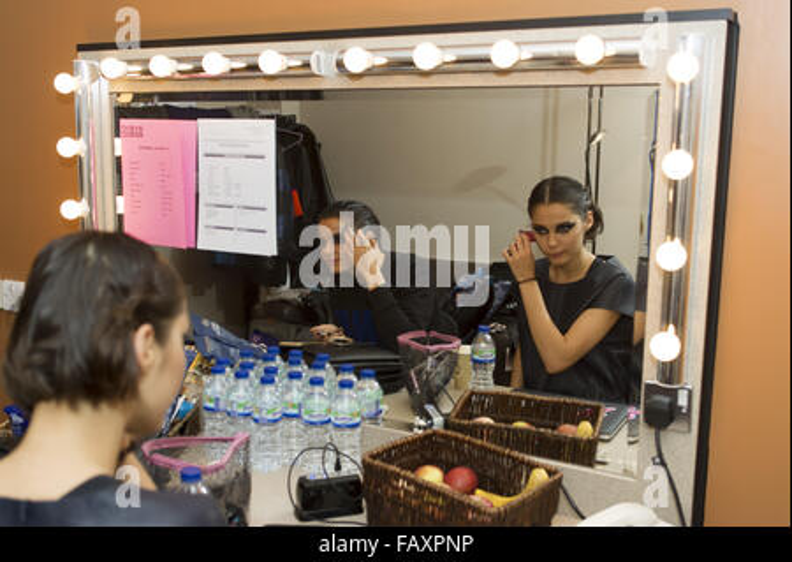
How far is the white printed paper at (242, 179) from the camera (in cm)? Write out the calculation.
Endpoints: (237, 118), (237, 253)
Real size ≈ 30.6 cm
Size in pixels = 253 - 118 = 135 px
Focal length ≈ 750 px
Depth = focal length · real size / size in pixels = 750 · 30.6 / 135 = 170.0 cm
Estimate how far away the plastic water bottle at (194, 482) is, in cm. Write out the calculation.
Endpoints: (179, 488), (209, 488)
Real size ≈ 4.7 cm
Size in pixels = 209 - 179 = 30 px
Depth = focal length · real size / size in pixels = 750 · 4.7 / 30 = 117.5 cm
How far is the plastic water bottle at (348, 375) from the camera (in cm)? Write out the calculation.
Endpoints: (353, 366), (353, 385)
Real size ≈ 3.9 cm
Size in pixels = 385 - 366 = 19 px
Depth = focal length · real size / size in pixels = 750 · 3.9 / 19 = 153.9 cm
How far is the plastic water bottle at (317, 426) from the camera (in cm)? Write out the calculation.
Endpoints: (315, 375), (315, 477)
Real size ≈ 20.3 cm
Size in pixels = 477 - 375 = 102 px
Depth = focal length · real size / size in pixels = 750 · 20.3 / 102 = 149.3 cm
